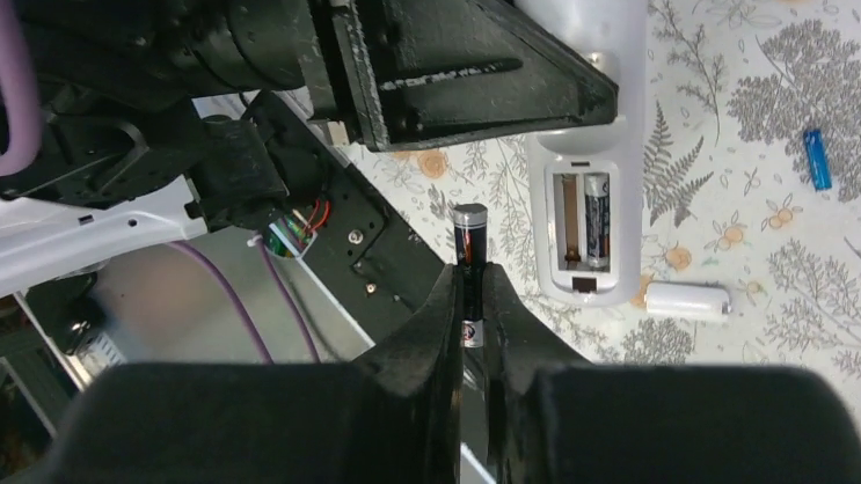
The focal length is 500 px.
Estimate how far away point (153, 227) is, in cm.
35.8
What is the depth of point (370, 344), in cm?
51.9
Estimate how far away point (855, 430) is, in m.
0.03
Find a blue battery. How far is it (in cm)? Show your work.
Location: (811, 137)
Edge pixels: (810, 130), (823, 189)
Span in the image = √((823 − 810)² + (189 − 130)²) = 60 px
Actual span ≈ 4.2 cm
Distance from the camera = focal length × actual span ÷ span in the image = 500 × 4.2 ÷ 60 = 35.0 cm
